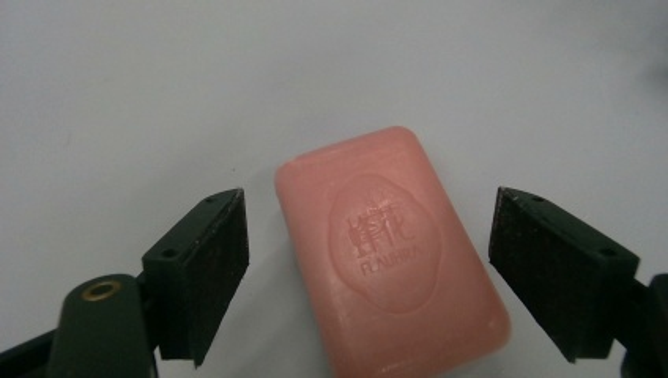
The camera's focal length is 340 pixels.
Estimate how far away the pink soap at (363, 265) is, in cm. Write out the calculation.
Physical span ≈ 5.1 cm
Edges: (307, 285), (464, 232)
Apparent span = sqrt((464 - 307)^2 + (285 - 232)^2) = 166 px
Distance from the camera = focal length * physical span / apparent span = 340 * 5.1 / 166 = 10.4 cm
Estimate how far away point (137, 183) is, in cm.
14.6
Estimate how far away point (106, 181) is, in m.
0.15
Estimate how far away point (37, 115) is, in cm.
16.2
